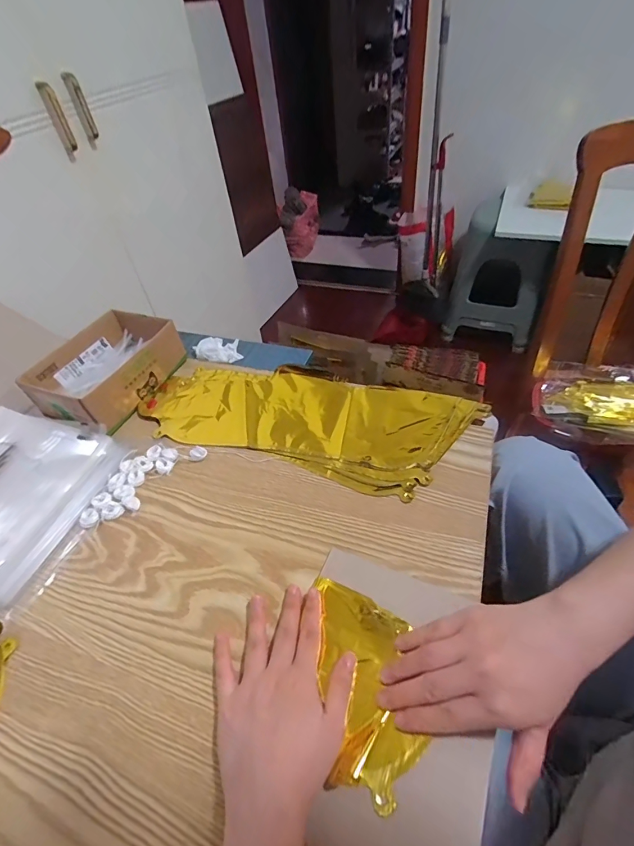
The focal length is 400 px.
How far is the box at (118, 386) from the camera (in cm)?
57.2
